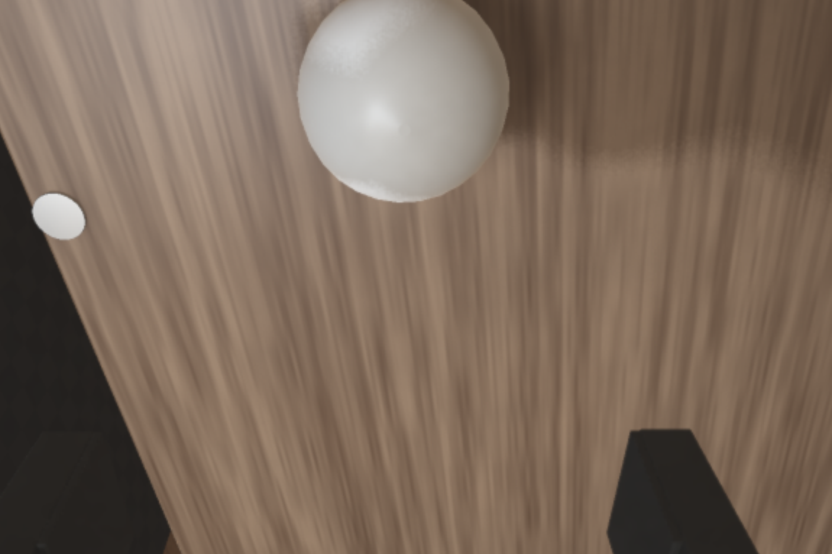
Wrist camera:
To line up with the coin at (60, 216), the gripper must shift left.
Distance from the fingertips to the ball at (402, 91): 12.1 centimetres.
Distance from the fingertips to the spot at (580, 373): 23.5 centimetres.
From the fingertips, the distance to the spot at (725, 68) comes to 22.0 centimetres.
The along-axis distance from the fingertips to the coin at (60, 216) works out to 17.8 centimetres.
To line the gripper up with the spot at (229, 460), it needs to move 8.0 centimetres to the left.
